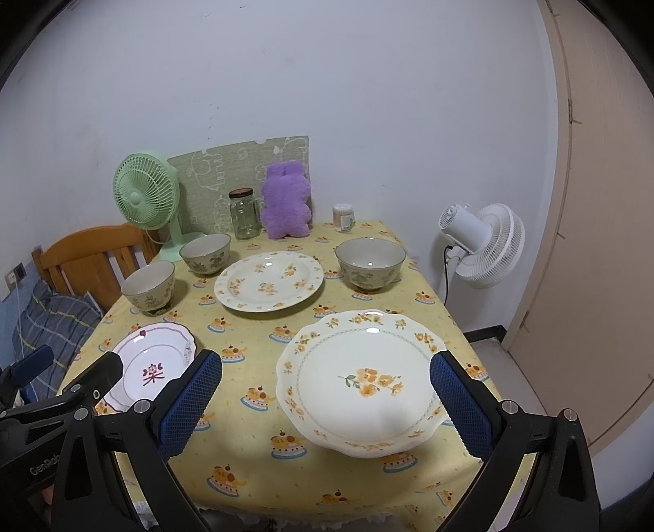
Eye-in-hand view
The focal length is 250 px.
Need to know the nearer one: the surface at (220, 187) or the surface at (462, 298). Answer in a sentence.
Comparing the surface at (220, 187) and the surface at (462, 298), the smaller distance from the camera belongs to the surface at (220, 187).

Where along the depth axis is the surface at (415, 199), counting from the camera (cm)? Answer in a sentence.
From the lens, the surface at (415, 199) is about 76.9 cm away.

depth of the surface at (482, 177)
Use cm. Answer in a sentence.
Looking through the camera, the surface at (482, 177) is about 72.8 cm away.

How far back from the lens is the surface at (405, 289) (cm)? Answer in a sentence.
The surface at (405, 289) is at a depth of 46.0 cm.

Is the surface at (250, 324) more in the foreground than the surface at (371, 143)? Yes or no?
yes

